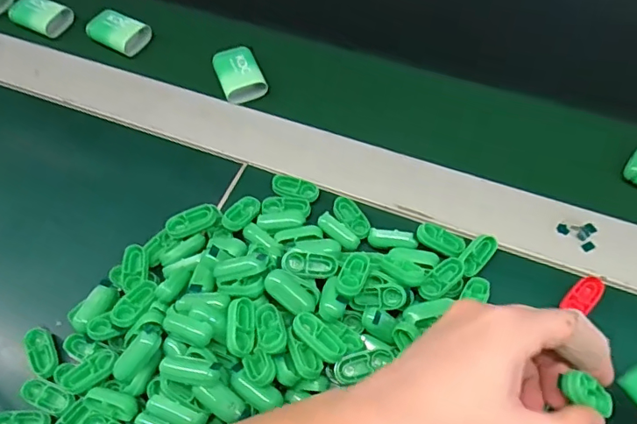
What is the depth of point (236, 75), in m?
0.42
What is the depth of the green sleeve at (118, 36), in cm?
45.5
